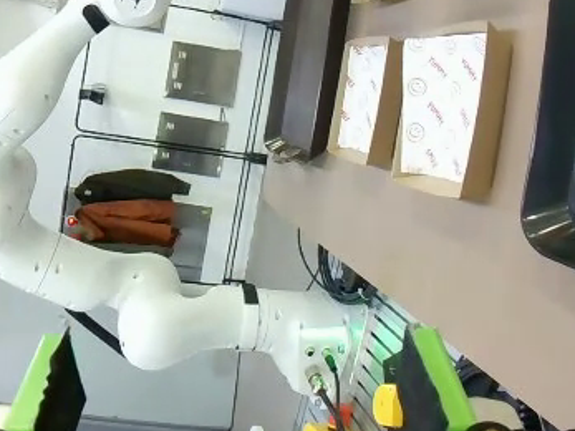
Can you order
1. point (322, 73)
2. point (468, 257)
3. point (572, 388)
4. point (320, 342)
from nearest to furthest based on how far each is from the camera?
point (572, 388)
point (468, 257)
point (322, 73)
point (320, 342)

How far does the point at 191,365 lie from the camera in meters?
4.309

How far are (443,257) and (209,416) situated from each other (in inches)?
164.60

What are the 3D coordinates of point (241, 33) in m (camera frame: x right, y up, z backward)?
(-0.333, 1.350, -4.337)

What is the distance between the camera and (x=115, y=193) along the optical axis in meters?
3.932

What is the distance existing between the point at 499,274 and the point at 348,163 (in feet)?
1.161

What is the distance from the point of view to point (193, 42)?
4250 millimetres

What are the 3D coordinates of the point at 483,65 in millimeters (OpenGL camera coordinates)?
(159, 118, -458)

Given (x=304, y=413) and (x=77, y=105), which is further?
(x=77, y=105)

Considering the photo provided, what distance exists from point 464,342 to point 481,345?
0.94 inches

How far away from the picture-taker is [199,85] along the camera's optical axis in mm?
4294

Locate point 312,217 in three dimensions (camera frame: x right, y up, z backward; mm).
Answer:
(37, -4, -877)

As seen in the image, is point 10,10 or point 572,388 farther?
point 10,10

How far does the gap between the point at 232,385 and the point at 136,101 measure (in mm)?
2216

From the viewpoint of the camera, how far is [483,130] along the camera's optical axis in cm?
46.8

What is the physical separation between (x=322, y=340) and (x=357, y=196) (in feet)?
1.173

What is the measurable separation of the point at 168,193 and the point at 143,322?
127.11 inches

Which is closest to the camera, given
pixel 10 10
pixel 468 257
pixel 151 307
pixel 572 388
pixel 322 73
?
pixel 572 388

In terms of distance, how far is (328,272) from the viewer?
1.040 m

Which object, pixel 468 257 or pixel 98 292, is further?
pixel 98 292

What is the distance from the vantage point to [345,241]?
0.756 meters

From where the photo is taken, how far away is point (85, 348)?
13.440 ft

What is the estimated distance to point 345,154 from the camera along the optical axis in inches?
29.05
